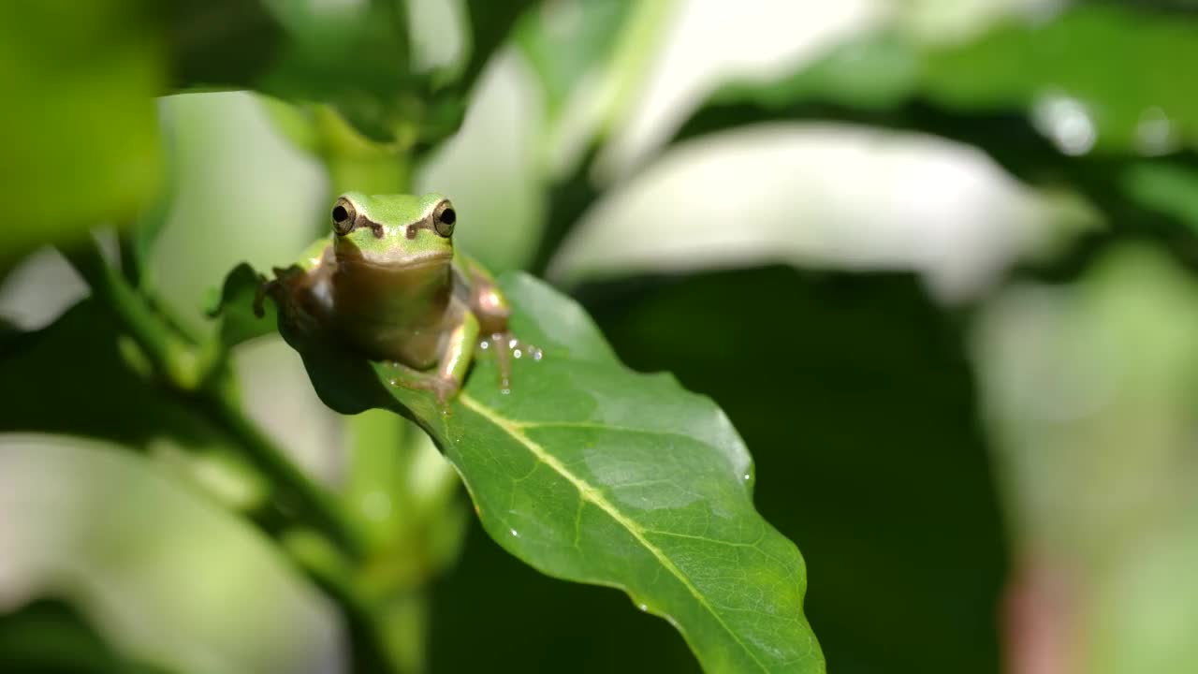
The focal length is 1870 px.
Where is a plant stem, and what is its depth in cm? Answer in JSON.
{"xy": [211, 396], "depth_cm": 15.2}
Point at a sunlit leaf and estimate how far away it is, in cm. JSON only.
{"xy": [606, 481], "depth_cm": 13.9}
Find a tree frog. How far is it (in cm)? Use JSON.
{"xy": [398, 290], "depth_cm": 18.2}
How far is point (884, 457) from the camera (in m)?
0.220
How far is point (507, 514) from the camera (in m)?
0.133
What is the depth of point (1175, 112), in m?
0.203
